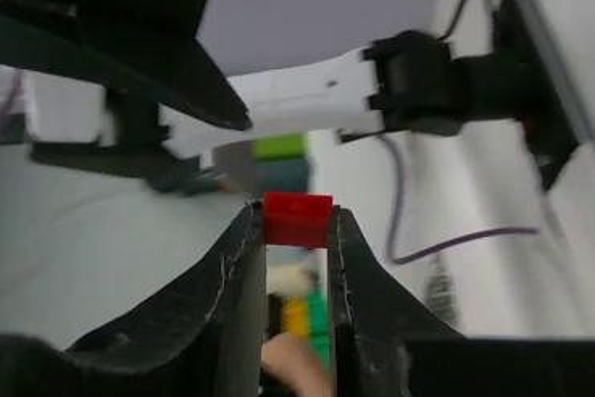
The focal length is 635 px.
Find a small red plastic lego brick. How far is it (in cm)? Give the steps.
Pixel: (297, 218)
Opposite edges: (295, 246), (298, 193)
Apparent span = √((298 − 295)² + (246 − 193)²) = 53 px
Actual span ≈ 1.2 cm
Distance = focal length × actual span ÷ apparent span = 635 × 1.2 ÷ 53 = 14.4 cm
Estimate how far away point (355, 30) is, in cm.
92.2
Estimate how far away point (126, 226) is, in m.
3.249
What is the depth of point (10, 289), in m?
3.073
